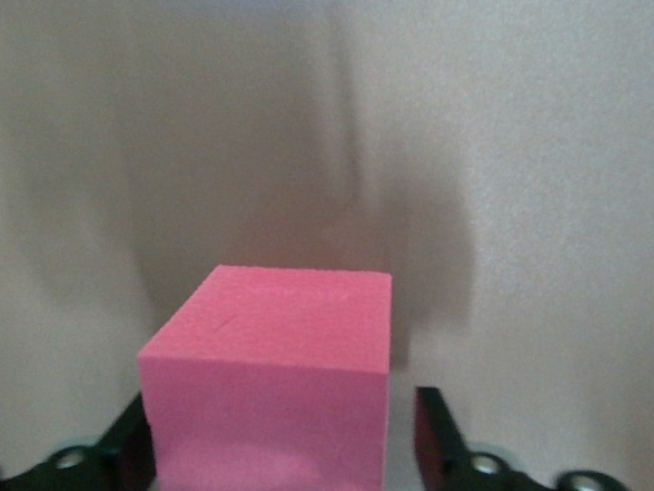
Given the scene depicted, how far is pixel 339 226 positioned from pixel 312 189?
1.5 centimetres

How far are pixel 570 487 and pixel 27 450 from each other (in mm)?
206

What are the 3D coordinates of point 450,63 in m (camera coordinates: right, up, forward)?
(0.036, 0.053, 0.144)

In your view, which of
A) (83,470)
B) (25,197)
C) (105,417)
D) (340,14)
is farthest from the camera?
(105,417)

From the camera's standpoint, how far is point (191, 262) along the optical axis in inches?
6.80

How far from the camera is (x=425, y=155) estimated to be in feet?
0.500

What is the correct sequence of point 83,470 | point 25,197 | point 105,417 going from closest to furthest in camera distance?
point 83,470
point 25,197
point 105,417

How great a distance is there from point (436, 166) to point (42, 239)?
0.139 meters

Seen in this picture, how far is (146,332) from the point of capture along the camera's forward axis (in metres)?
0.183

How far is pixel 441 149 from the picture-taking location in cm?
15.1

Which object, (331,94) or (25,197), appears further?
(25,197)

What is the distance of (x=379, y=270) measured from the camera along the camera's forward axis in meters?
0.165

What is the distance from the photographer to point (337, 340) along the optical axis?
0.124 metres

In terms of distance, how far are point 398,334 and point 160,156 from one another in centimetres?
9.9

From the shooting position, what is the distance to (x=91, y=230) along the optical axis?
0.174m

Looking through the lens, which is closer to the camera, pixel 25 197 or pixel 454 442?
pixel 454 442

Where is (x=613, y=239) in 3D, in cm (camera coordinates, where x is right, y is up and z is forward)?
(8.8, 0.2, 15.3)

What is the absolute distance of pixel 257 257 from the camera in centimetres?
16.9

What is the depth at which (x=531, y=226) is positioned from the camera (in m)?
0.155

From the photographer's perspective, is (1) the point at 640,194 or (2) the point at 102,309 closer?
(1) the point at 640,194

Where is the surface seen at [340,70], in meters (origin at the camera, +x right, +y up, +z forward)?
(0.004, 0.052, 0.148)

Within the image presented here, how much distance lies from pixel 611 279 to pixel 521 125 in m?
0.057

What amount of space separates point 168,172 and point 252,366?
0.258 ft
